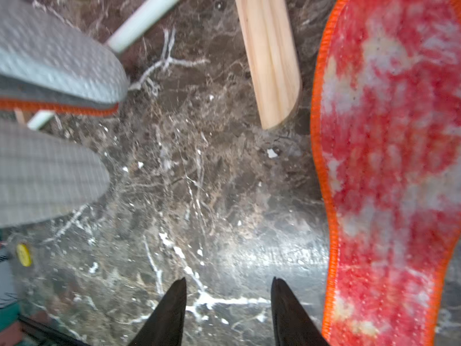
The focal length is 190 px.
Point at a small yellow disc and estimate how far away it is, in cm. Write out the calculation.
Location: (22, 253)
Edges: (20, 243), (26, 266)
Apparent size = √((26 − 20)² + (266 − 243)²) = 24 px
True size ≈ 5.3 cm
Depth = focal length × true size / apparent size = 190 × 5.3 / 24 = 42.0 cm
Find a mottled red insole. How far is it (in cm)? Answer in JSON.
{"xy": [401, 123], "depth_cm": 10.2}
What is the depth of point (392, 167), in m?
0.106
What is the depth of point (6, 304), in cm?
55.1
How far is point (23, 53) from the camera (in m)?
0.112
